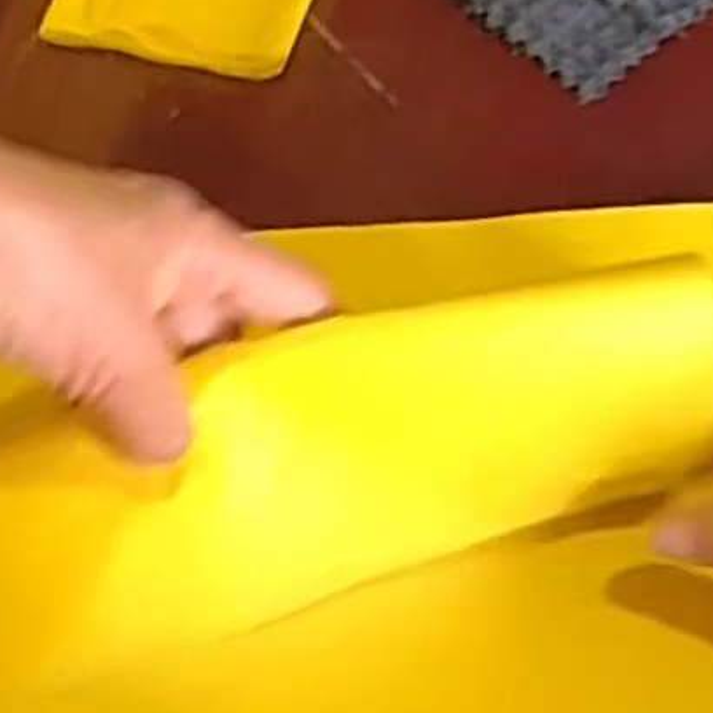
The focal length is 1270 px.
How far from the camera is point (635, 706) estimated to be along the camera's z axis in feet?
1.351

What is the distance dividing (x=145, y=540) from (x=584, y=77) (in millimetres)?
284

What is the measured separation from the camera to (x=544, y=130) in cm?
53.3

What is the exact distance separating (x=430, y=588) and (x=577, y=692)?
0.061 meters

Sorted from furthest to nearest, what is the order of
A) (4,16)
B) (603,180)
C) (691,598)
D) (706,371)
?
(4,16) > (603,180) > (691,598) > (706,371)

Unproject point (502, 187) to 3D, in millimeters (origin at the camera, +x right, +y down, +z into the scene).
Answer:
(61, -70, 530)

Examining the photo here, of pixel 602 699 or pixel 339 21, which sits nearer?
pixel 602 699

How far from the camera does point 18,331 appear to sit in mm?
302

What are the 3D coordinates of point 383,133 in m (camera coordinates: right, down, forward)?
(0.012, -0.094, 0.545)

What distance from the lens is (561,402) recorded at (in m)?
0.385

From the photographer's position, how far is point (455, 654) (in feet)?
1.337

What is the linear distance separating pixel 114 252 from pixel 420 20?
0.287 metres

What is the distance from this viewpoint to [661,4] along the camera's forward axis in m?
0.548

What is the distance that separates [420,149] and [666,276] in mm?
190

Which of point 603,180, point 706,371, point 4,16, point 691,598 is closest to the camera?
point 706,371

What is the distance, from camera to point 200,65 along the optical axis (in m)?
0.550

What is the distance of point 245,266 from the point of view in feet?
1.186

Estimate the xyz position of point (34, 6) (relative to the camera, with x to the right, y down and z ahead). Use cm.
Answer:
(-14.2, -15.4, 57.8)

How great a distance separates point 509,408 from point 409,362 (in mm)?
34

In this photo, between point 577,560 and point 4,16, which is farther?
point 4,16

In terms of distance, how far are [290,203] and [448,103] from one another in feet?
0.259

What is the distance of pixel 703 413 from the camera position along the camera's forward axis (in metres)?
0.379

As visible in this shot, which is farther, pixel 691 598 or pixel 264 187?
pixel 264 187
